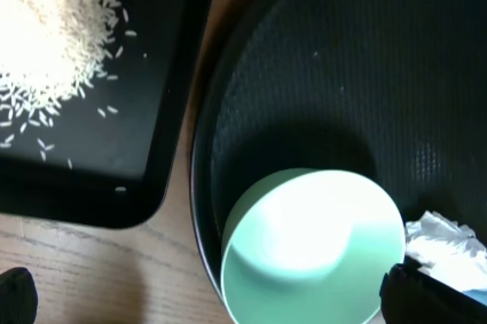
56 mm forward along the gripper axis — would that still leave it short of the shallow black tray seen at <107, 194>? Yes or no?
yes

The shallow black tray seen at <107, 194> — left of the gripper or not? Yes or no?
yes

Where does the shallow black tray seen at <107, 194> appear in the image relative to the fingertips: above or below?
above

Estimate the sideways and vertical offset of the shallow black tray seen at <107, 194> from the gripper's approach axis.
left by 65 mm, down by 55 mm

